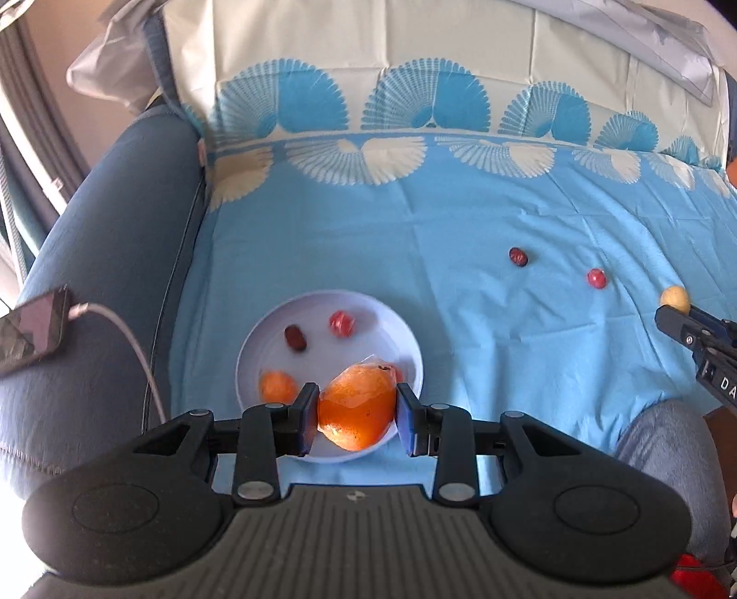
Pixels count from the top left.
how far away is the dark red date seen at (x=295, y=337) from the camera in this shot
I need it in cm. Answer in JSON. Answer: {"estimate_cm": 38.3}
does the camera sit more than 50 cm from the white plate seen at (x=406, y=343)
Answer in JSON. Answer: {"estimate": false}
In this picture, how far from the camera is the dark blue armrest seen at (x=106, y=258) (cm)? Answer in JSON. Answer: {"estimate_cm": 30.7}
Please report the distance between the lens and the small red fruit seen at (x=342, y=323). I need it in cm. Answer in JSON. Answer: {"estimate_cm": 37.8}
